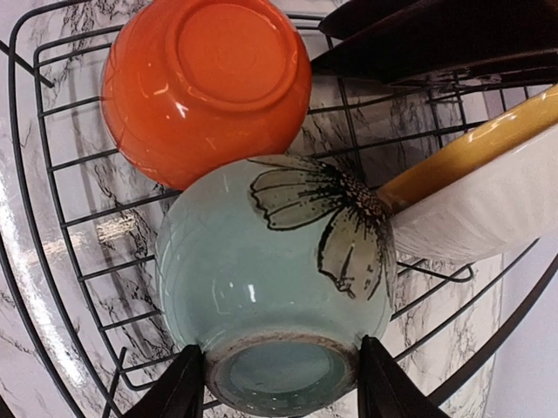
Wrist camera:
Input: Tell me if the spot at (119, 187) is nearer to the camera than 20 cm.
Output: yes
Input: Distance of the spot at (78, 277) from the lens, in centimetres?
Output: ~13.5 cm
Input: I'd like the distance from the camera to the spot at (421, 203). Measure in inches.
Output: ~4.5 in
